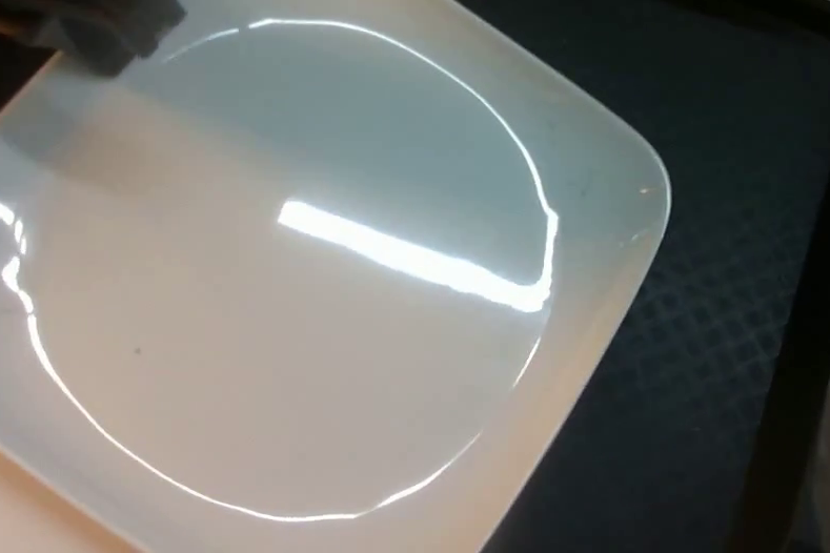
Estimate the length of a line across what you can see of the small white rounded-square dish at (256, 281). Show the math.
Actual size ≈ 25.5 cm
Opposite edges: (26, 86), (545, 448)
Size in the image = √((545 − 26)² + (448 − 86)²) = 633 px
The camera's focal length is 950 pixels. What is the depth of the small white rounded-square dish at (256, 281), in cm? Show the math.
Distance = focal length × actual size ÷ size in the image = 950 × 25.5 ÷ 633 = 38.3 cm
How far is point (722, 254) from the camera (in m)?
0.420
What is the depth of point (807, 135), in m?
0.443
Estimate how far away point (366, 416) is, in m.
0.377
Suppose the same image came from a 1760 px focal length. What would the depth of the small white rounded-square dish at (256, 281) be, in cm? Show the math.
Distance = focal length × actual size ÷ size in the image = 1760 × 25.5 ÷ 633 = 70.9 cm
